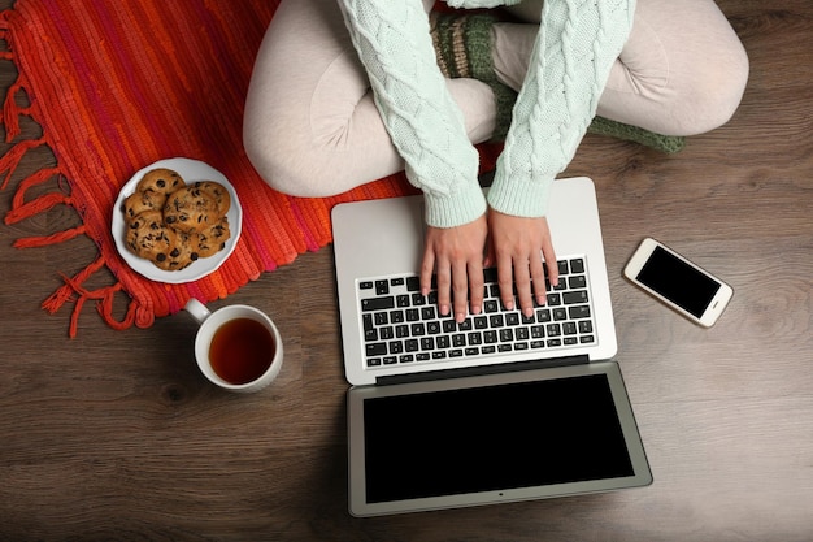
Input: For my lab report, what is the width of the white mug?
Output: 13 cm
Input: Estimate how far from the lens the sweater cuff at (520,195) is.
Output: 128 cm
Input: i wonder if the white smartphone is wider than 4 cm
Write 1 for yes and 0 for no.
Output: 1
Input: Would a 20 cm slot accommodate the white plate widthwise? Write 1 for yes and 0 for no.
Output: 1
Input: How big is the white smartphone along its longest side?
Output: 13 cm
